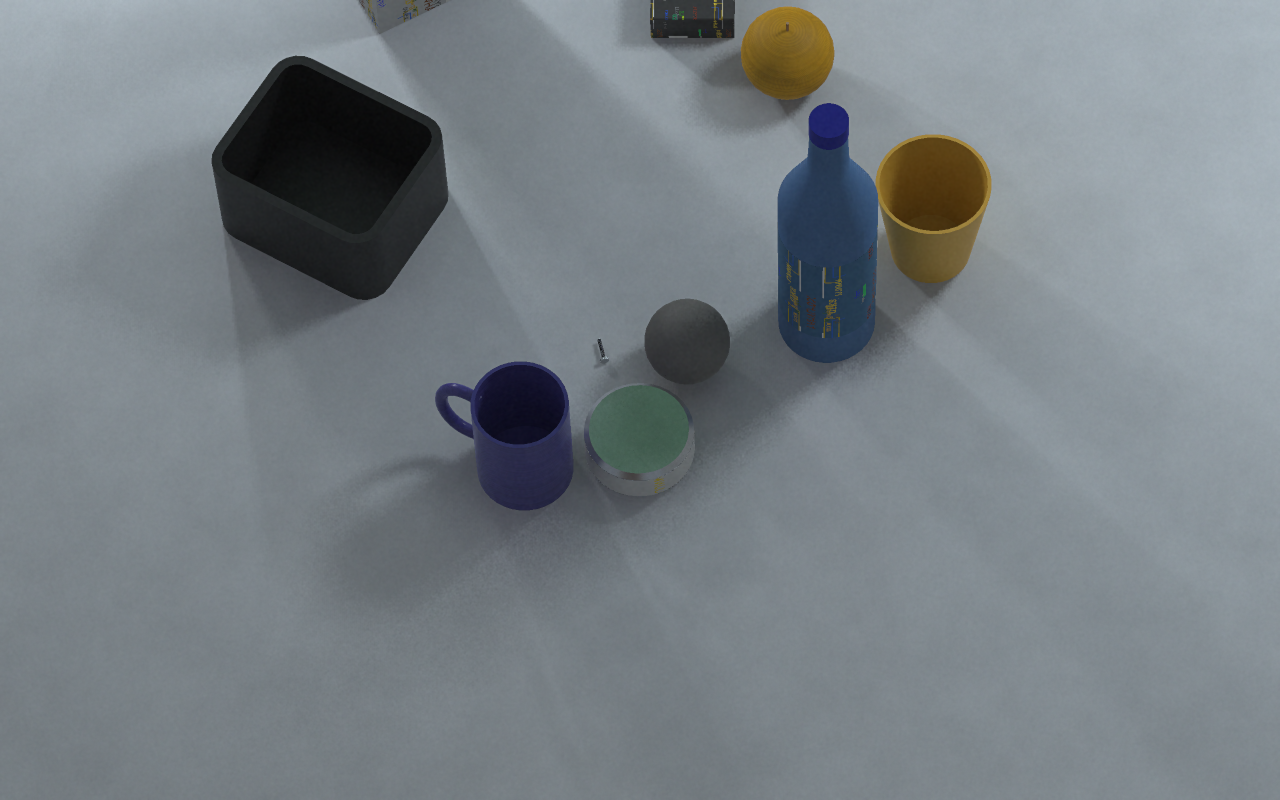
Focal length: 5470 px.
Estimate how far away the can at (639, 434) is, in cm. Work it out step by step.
Physical span ~ 8.9 cm
Edges: (639, 383), (639, 496)
Span in pixels = 496 - 383 = 113 px
Depth = focal length * physical span / span in pixels = 5470 * 8.9 / 113 = 430.8 cm
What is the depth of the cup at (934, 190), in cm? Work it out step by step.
Physical span ~ 11.5 cm
Edges: (921, 135), (955, 275)
Span in pixels = sqrt((955 - 921)**2 + (275 - 135)**2) = 144 px
Depth = focal length * physical span / span in pixels = 5470 * 11.5 / 144 = 436.8 cm
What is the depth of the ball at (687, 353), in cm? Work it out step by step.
Physical span ~ 6.6 cm
Edges: (687, 299), (687, 384)
Span in pixels = 384 - 299 = 85 px
Depth = focal length * physical span / span in pixels = 5470 * 6.6 / 85 = 424.7 cm
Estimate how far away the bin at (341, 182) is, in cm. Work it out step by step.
Physical span ~ 17.7 cm
Edges: (230, 126), (430, 227)
Span in pixels = sqrt((430 - 230)**2 + (227 - 126)**2) = 224 px
Depth = focal length * physical span / span in pixels = 5470 * 17.7 / 224 = 432.2 cm
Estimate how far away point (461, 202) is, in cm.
434.0
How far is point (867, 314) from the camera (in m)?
4.227
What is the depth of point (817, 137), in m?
4.013
